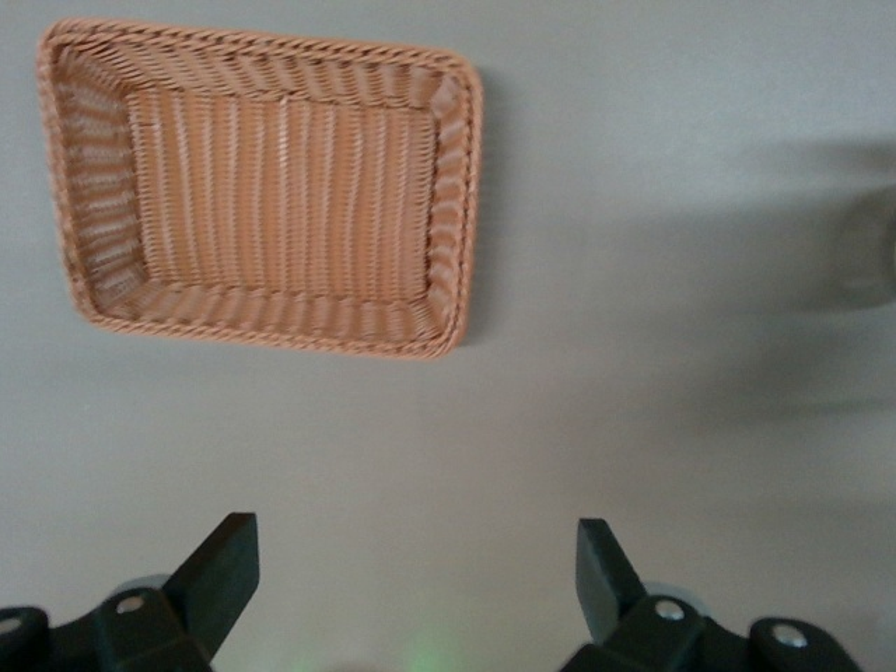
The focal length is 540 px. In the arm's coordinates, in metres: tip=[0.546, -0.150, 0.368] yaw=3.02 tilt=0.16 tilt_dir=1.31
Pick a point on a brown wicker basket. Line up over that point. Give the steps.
Brown wicker basket: at (259, 188)
Spot straight below the gripper: (448, 325)
Error right in the image ≈ -0.170 m
Error up in the image ≈ 0.118 m
Image right, in the arm's axes = (cos(yaw), sin(yaw)) = (cos(3.02), sin(3.02)) = (-0.993, 0.121)
Image up, in the arm's axes = (-sin(yaw), cos(yaw)) = (-0.121, -0.993)
Move = error right × image right + error up × image up = -0.170 × (-0.993, 0.121) + 0.118 × (-0.121, -0.993) = (0.155, -0.138) m
Goal = tip + move = (0.546, -0.150) + (0.155, -0.138) = (0.701, -0.288) m
Distance to move = √(0.155² + (-0.138)²) = 0.208 m
Lined up to begin with (within 0.02 m)? 0.208 ≥ 0.02, so no
